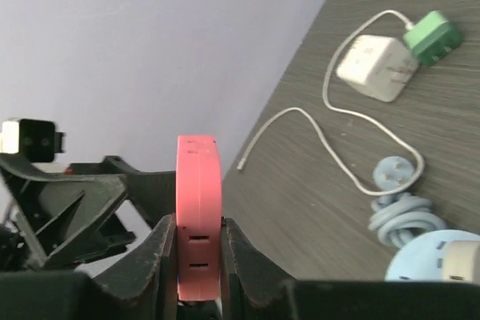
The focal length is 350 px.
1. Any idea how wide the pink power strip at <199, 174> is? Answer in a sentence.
I'd say 0.016 metres.
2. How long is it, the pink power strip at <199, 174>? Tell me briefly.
About 0.067 metres, I think.
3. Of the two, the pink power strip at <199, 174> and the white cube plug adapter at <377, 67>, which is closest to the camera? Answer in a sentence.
That would be the pink power strip.
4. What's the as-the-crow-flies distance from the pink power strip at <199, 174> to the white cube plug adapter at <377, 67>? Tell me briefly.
Roughly 0.341 metres.
